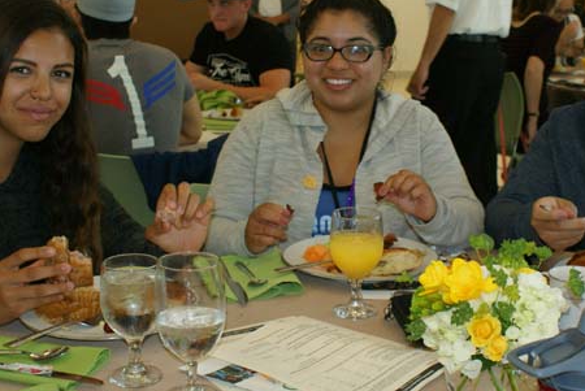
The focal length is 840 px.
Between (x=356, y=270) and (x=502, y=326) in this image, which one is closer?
(x=502, y=326)

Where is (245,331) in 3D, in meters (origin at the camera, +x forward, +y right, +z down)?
(1.54, -0.09, 0.25)

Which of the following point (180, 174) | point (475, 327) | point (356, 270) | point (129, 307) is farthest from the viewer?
point (180, 174)

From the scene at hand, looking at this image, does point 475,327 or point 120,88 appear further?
point 120,88

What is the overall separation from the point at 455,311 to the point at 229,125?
2850mm

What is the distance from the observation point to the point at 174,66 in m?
3.40

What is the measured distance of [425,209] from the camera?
2.00m

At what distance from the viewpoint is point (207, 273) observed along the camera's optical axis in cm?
129

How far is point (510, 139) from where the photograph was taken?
500 centimetres

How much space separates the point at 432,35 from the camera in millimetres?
4867

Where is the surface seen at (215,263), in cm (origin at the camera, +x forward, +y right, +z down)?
(132, -12, 11)

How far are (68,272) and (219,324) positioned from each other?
1.23 ft

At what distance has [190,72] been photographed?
4.62m

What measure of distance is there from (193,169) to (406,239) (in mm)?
1141

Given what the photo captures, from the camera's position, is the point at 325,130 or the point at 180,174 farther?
the point at 180,174

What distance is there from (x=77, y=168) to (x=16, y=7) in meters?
0.41

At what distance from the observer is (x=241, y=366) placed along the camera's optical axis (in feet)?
4.58

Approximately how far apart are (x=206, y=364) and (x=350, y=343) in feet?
0.84

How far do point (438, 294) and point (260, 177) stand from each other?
1.19 metres

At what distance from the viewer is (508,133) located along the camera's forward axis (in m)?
4.98

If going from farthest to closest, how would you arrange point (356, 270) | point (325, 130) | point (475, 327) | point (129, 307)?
point (325, 130) > point (356, 270) > point (129, 307) > point (475, 327)

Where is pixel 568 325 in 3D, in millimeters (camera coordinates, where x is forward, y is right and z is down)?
(1397, 461, 217)

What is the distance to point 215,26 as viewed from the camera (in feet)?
15.2
